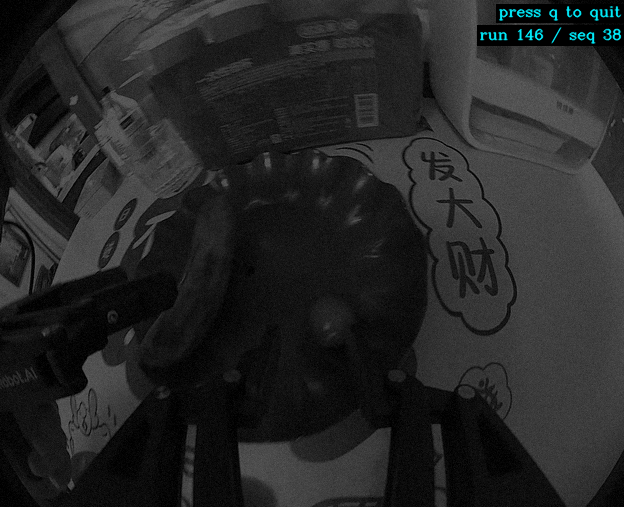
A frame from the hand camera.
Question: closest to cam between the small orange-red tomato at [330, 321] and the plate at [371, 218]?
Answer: small orange-red tomato

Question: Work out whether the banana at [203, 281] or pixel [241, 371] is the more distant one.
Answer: banana at [203, 281]

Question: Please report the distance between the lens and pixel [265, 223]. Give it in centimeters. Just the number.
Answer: 19.5

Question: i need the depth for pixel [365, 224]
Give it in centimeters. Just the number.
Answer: 16.5

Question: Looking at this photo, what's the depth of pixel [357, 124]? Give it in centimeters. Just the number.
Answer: 21.6

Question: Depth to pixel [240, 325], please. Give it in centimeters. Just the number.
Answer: 16.1

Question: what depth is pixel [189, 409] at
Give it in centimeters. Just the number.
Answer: 6.2

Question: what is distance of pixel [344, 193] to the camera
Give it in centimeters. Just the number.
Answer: 18.1

